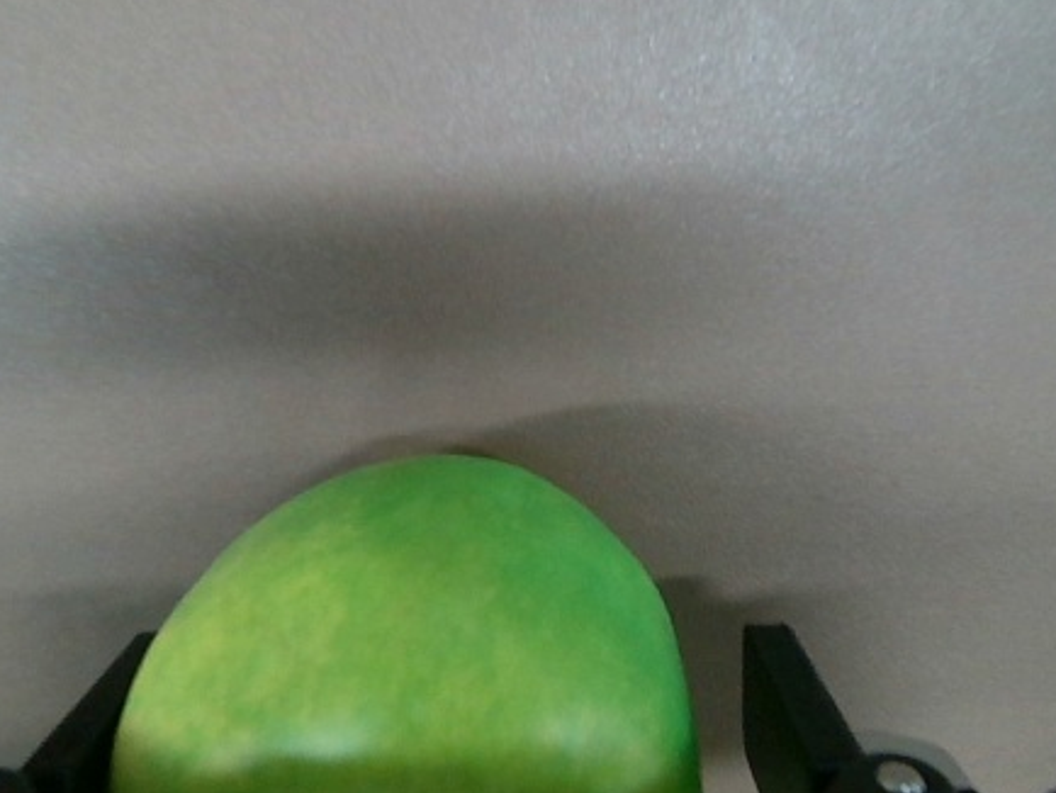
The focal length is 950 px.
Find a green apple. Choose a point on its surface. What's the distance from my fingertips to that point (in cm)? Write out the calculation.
Where the fingertips would meet: pixel (466, 645), depth: about 16.4 cm
Green apple: pixel (417, 682), depth: about 10.7 cm
Ahead = object depth - fingertip depth = 10.7 - 16.4 = -5.7 cm
Right of the fingertips: about -0.2 cm
Down from the fingertips: about -1.7 cm
Total distance = sqrt(ahead^2 + right^2 + down^2) = sqrt((-5.7)^2 + (-0.2)^2 + (-1.7)^2) = 6.0 cm
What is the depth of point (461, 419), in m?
0.164
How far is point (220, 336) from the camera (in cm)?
16.3
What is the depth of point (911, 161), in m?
0.154
